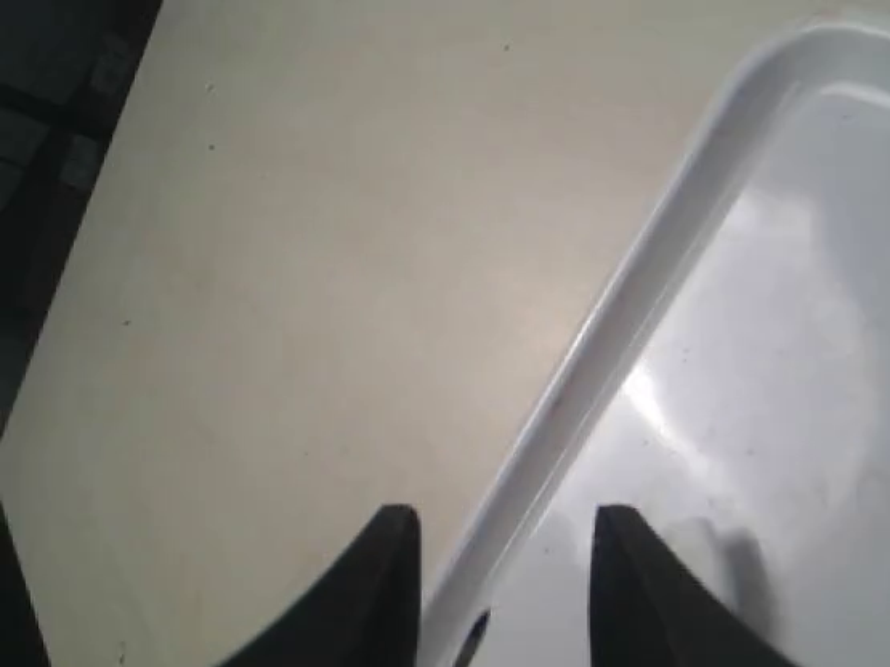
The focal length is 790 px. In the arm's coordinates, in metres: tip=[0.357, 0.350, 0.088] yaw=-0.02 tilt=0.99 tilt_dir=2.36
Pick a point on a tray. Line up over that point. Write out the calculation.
Tray: at (792, 375)
Where the gripper would land: (815, 567)
Offset right in the image ≈ -0.002 m
Offset up in the image ≈ 0.047 m
Image right, in the arm's axes = (cos(yaw), sin(yaw)) = (cos(-0.02), sin(-0.02)) = (1.000, -0.020)
Image up, in the arm's axes = (-sin(yaw), cos(yaw)) = (0.020, 1.000)
Move = offset right × image right + offset up × image up = -0.002 × (1.000, -0.020) + 0.047 × (0.020, 1.000) = (-0.001, 0.047) m
Goal = tip + move = (0.357, 0.350) + (-0.001, 0.047) = (0.356, 0.397) m
Length of the move = √((-0.001)² + 0.047²) = 0.047 m
Lined up before moving (within 0.02 m)? 0.047 ≥ 0.02, so no
